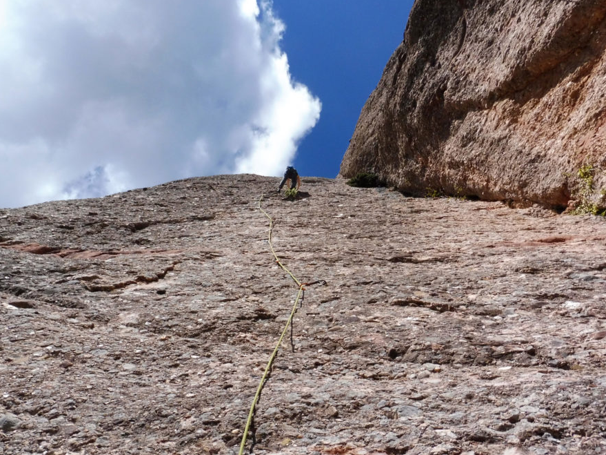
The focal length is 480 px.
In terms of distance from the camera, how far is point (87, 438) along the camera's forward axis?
2.74 m

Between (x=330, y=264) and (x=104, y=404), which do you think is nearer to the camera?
(x=104, y=404)

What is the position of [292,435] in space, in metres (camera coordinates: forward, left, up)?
(2.75, 0.06, -1.19)

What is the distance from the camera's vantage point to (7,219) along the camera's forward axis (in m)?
7.59

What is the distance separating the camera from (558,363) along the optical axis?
3.22 meters

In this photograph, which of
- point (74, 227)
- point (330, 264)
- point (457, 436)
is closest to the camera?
point (457, 436)

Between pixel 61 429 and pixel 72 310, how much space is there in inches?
76.9

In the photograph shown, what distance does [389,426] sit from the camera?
2.72 m

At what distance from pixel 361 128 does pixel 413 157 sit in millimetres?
4043

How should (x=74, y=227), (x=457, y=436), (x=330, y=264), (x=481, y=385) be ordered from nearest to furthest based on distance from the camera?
(x=457, y=436)
(x=481, y=385)
(x=330, y=264)
(x=74, y=227)

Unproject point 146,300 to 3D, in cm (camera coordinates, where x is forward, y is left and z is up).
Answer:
(482, 159, -74)

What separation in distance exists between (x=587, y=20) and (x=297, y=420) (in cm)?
656

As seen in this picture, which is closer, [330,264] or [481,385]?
[481,385]

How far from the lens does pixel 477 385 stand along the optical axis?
3.05 metres

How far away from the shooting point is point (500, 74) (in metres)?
7.99

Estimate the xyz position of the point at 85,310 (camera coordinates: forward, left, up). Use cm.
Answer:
(456, 209, -80)

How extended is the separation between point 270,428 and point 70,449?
1116mm

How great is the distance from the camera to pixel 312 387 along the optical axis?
3.23 meters

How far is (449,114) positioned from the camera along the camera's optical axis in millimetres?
9397

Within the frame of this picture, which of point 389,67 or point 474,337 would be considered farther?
point 389,67

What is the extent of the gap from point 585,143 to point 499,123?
1.91 meters

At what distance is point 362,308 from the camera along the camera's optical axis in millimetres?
4410

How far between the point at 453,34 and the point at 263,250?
6.41 meters
